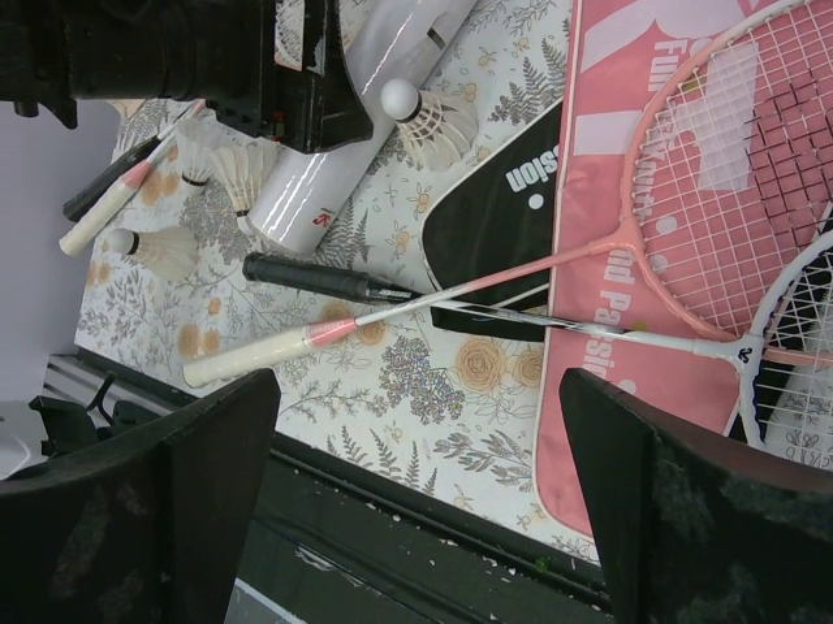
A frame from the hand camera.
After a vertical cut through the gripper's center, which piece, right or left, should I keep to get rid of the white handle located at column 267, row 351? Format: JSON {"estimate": "right"}
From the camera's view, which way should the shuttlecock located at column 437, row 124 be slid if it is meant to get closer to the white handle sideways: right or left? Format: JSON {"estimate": "left"}
